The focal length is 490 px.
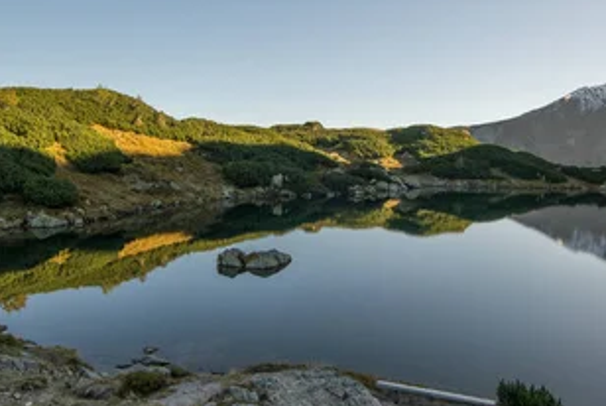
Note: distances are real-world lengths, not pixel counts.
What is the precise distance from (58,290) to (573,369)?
3204cm

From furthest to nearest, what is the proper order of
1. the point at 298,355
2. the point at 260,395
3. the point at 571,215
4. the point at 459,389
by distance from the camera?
1. the point at 571,215
2. the point at 298,355
3. the point at 459,389
4. the point at 260,395

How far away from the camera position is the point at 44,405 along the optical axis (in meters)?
15.3

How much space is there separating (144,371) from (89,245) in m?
40.1

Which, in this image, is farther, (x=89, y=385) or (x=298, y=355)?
(x=298, y=355)

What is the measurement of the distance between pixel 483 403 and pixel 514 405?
1245 millimetres

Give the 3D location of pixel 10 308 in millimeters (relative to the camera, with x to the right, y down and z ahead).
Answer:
(-17834, 6565, 31263)

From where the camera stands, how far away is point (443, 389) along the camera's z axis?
1793 cm

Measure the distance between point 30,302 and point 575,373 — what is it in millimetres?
31299

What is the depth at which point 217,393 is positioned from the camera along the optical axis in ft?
50.1

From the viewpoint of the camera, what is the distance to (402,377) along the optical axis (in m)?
19.3

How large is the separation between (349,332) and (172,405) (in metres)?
12.1

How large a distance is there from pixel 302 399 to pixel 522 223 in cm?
6270

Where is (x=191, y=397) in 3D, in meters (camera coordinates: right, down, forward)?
(-3.43, 6.14, 15.56)

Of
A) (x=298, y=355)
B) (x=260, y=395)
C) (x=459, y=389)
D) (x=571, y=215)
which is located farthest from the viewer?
(x=571, y=215)

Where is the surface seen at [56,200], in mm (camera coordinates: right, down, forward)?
(-34052, -221, 70767)

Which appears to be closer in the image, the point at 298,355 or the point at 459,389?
the point at 459,389

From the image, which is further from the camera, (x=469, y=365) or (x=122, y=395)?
(x=469, y=365)

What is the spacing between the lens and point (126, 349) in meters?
24.0

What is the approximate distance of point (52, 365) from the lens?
20.2 meters

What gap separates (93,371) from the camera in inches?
817

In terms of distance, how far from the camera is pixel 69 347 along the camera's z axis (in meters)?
23.9

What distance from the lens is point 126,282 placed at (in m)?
37.2
